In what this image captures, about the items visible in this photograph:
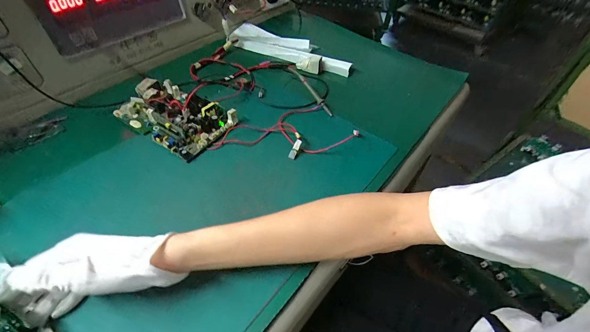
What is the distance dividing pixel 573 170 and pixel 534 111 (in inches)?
36.57

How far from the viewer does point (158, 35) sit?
64.3 cm

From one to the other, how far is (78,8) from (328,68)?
0.492 m

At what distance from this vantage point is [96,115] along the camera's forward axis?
1.743 ft

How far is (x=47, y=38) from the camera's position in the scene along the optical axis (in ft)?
1.681

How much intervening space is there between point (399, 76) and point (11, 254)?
2.704 ft

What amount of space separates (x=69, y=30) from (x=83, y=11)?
4.3cm

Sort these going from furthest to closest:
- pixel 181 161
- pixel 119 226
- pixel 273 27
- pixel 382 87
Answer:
pixel 273 27
pixel 382 87
pixel 181 161
pixel 119 226

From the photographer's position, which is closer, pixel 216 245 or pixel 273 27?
pixel 216 245

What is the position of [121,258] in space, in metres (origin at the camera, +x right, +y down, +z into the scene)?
(-0.161, 0.086, 0.271)

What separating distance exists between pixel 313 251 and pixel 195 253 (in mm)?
123

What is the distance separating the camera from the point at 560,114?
937mm

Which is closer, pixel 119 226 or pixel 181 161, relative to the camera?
pixel 119 226

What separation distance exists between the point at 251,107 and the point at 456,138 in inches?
46.01

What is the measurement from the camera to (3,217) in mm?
394

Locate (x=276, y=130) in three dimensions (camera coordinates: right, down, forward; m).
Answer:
(-0.034, -0.064, 0.522)

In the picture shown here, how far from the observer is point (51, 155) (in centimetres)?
46.6

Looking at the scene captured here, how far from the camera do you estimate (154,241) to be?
29.4cm

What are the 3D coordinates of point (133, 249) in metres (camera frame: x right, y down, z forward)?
(-0.157, 0.080, 0.283)

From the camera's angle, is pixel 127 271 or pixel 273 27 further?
pixel 273 27

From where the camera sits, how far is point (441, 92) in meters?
0.799

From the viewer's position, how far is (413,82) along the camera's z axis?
78.4cm

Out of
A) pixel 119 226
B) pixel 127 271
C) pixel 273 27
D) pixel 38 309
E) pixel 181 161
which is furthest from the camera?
pixel 273 27
